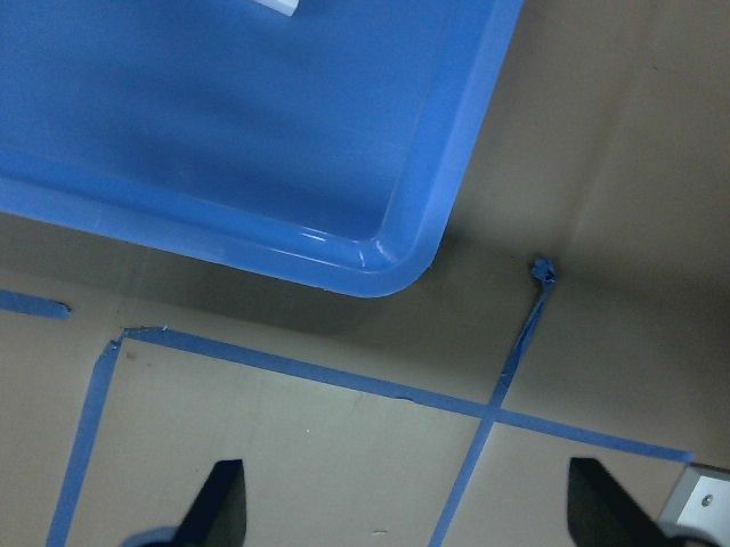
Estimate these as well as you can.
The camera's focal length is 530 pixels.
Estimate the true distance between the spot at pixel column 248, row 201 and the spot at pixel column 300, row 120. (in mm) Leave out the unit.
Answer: 50
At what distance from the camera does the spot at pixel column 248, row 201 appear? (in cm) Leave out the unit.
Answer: 27.6
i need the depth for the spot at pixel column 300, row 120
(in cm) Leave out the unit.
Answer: 27.5
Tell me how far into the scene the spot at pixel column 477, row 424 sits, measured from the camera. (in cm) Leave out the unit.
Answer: 35.7
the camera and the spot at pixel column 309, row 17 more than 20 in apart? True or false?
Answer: false
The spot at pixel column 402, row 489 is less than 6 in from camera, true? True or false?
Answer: false
